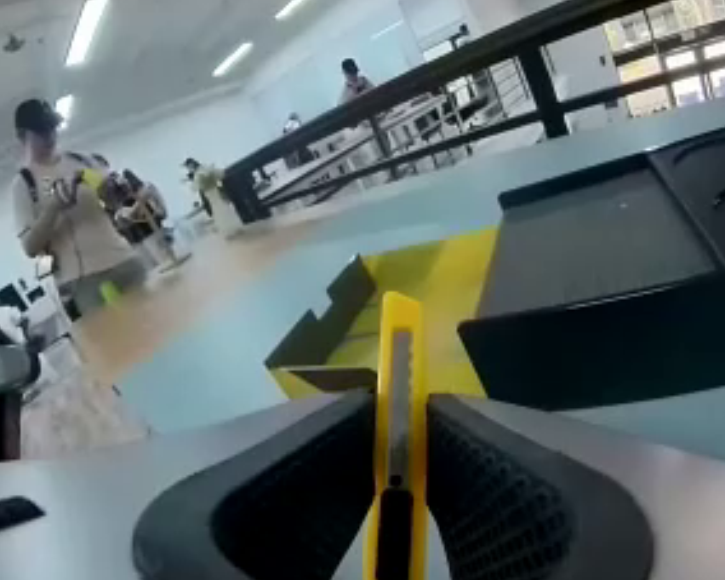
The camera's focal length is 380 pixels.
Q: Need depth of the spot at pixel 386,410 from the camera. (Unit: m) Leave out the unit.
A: 0.110
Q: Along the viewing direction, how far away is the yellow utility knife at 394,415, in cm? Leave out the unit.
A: 10.9
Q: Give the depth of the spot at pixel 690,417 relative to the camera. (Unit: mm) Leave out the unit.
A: 166
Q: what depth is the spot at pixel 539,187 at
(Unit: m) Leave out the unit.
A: 0.334
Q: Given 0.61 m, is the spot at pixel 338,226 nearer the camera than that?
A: No
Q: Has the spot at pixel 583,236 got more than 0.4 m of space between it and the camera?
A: No
